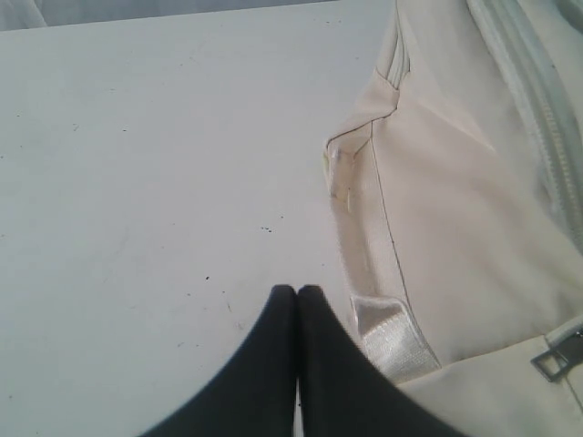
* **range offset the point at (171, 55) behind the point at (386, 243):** 11.8 in
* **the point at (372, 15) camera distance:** 23.1 in
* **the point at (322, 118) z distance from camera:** 16.6 in
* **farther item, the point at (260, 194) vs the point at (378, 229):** the point at (260, 194)
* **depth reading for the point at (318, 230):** 12.4 in
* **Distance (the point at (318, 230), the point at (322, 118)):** 5.7 in
